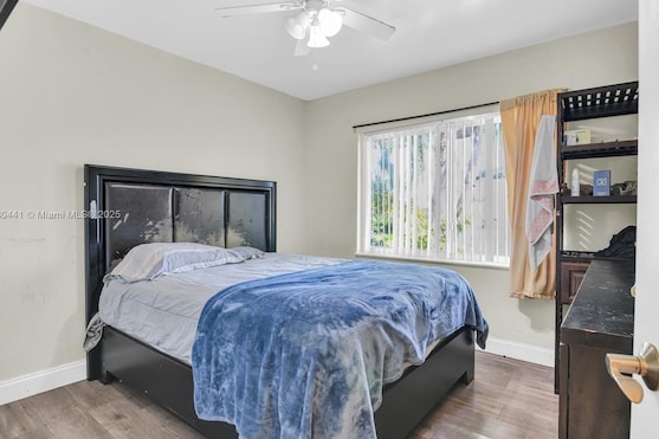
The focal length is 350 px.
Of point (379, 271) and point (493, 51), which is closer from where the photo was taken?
point (379, 271)

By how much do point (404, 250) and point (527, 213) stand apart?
137 cm

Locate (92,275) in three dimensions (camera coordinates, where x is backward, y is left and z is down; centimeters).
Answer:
(-276, 177, 42)

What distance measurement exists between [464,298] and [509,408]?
72cm

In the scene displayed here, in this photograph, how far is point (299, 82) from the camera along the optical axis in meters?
3.92

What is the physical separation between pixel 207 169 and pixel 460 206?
2.49 m

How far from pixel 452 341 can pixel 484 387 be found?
1.82ft

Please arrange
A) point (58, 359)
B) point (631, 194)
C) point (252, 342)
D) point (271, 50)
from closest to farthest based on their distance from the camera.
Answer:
1. point (252, 342)
2. point (631, 194)
3. point (58, 359)
4. point (271, 50)

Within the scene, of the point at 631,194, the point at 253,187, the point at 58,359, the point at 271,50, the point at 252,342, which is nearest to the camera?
the point at 252,342

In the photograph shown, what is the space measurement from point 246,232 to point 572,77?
328 cm

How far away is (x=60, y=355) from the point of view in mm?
2683

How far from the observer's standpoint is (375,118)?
3.92m

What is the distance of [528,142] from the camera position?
2.84m

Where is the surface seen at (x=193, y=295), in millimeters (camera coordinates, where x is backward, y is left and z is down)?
(-2004, 747, 418)

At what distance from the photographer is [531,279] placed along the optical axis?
2.82 m

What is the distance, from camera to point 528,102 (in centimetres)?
285

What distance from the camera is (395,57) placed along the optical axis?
10.5ft

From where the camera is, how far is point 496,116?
3.11 m

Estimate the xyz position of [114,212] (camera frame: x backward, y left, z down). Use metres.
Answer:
(-2.83, 1.66, -0.06)

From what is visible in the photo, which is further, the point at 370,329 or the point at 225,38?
the point at 225,38

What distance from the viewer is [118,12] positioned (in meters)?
2.61

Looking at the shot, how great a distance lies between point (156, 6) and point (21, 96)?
1.09 m

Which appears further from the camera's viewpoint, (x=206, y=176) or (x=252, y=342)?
(x=206, y=176)
